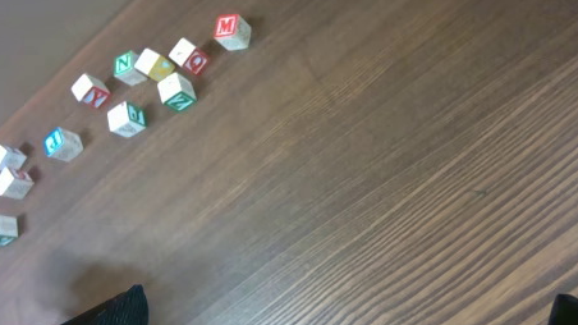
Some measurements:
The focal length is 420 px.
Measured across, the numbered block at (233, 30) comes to 43 mm.
